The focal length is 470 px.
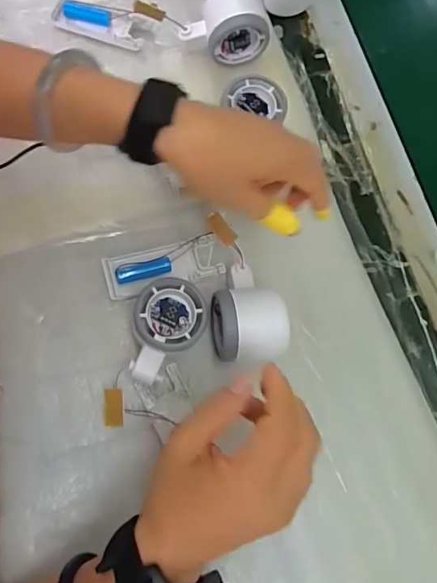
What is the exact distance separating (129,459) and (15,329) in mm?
144

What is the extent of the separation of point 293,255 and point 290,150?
178 mm

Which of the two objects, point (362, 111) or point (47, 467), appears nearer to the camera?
point (47, 467)

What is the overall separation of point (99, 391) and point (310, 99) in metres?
0.358

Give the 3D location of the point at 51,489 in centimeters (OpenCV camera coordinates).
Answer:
(-13.7, 15.9, 37.2)

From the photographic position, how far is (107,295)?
405 mm

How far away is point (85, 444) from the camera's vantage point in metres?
0.384

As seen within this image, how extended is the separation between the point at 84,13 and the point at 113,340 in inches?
13.28

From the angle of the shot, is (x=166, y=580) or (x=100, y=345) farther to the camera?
(x=100, y=345)

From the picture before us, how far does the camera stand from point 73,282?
403 millimetres

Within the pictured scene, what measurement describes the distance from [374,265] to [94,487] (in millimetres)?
316

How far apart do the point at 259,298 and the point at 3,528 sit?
0.273 metres

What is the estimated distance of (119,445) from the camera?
1.268ft

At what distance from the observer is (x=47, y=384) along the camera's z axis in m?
0.384

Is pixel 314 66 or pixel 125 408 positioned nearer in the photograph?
pixel 125 408

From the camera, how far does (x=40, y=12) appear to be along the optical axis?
1.497ft

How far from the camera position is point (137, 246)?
16.61 inches

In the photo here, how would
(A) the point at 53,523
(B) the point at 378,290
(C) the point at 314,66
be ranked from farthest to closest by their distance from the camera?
1. (C) the point at 314,66
2. (B) the point at 378,290
3. (A) the point at 53,523

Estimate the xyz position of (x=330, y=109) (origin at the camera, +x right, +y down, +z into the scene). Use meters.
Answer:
(0.111, -0.190, 0.503)

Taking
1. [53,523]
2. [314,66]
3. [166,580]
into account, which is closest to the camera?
[166,580]

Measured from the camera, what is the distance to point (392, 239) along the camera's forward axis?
0.474 metres

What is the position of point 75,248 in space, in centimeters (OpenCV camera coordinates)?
(-13.2, -3.9, 41.1)

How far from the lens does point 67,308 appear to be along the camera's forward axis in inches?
15.63
